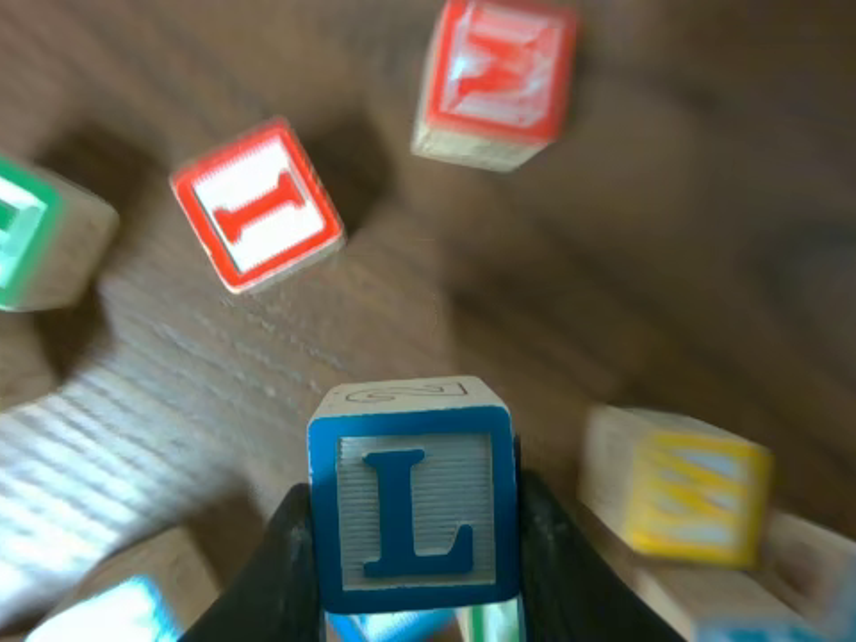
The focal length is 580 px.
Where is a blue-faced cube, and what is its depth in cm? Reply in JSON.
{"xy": [411, 437], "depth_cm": 8.4}
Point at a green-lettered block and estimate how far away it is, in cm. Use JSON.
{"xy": [2, 230], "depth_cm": 12.7}
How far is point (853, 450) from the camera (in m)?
0.179
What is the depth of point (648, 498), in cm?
14.2
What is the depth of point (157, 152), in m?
0.158
